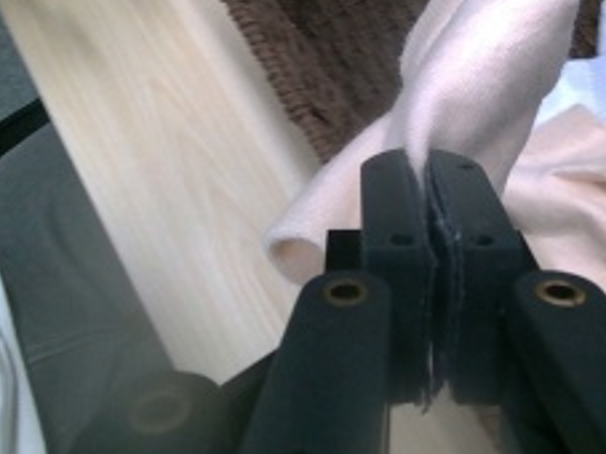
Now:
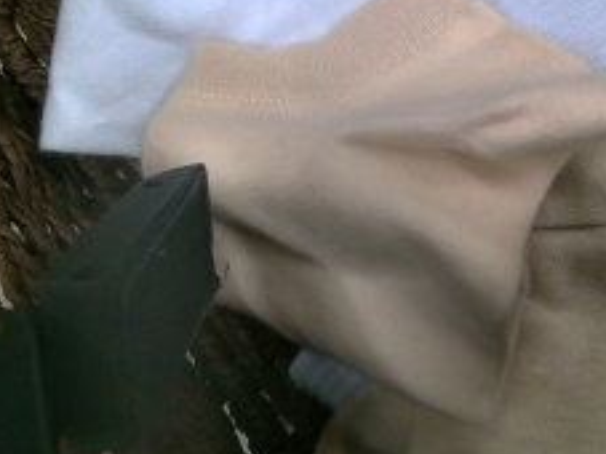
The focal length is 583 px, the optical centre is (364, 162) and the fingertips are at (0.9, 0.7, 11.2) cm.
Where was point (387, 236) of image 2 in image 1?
[570, 214]
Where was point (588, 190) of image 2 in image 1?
out of view
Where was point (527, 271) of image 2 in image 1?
out of view
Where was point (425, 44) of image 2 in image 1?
[582, 138]
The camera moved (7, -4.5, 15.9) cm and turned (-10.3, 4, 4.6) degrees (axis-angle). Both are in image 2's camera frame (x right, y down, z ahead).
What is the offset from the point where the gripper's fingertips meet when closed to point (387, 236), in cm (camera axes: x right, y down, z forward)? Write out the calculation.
In image 1: (570, 214)
Lens distortion: small
Corrected for the turn = (570, 214) rotated by (10.3, -4, -4.6) degrees = (525, 94)
Shift in y = 94 - 236 = -142 px
Pixels from centre = 94 - 162 = -68 px
Depth = (focal length × move down - pixels from centre × move ahead) / shift = (583 × (-4.5) - (-68) × 15.9) / (-142) = (-2623.5 - (-1081.2)) / (-142) = -1542.3 / (-142) = 10.9 cm
Right of the camera = (x - centre x) × depth / focal length = (387 - 364) × 10.9 / 583 = 0.4 cm
Down from the camera = (y - centre y) × depth / focal length = (236 - 162) × 10.9 / 583 = 1.4 cm
Offset = (right, down, depth) - fingertips = (0.4, 1.4, 10.9) - (0.9, 0.7, 11.2) = (-0.5, 0.7, -0.3) cm
Between the fingers? yes
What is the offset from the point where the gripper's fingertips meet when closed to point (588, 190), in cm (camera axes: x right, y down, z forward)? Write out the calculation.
In image 1: out of view, so can't triangulate
Estimated depth ≈ 12.3 cm
Right of the camera = (x - centre x) × depth / focal length = (588 - 364) × 12.3 / 583 = 4.7 cm
Down from the camera = (y - centre y) × depth / focal length = (190 - 162) × 12.3 / 583 = 0.6 cm
Offset = (right, down, depth) - fingertips = (4.7, 0.6, 12.3) - (0.9, 0.7, 11.2) = (3.8, -0.1, 1.1) cm
Between the fingers? maybe
